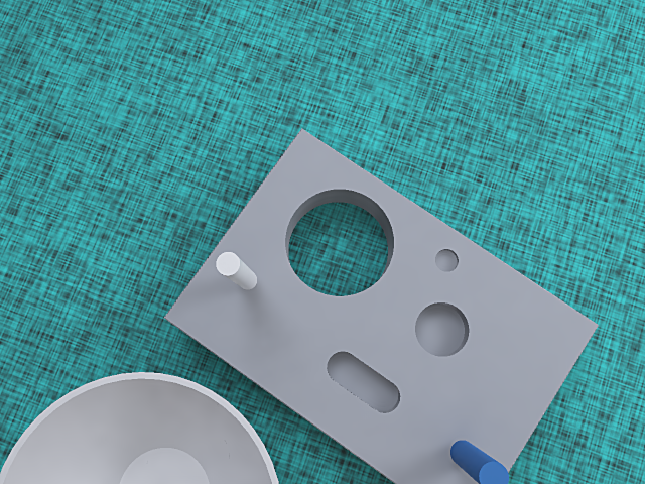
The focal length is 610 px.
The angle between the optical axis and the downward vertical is 9 degrees.
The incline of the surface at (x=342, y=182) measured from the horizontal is 0 degrees.
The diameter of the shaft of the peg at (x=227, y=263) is 0.9 cm.
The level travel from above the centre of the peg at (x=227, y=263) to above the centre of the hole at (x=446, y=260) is 9.6 cm.
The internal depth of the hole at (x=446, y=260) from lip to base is 0.3 cm.
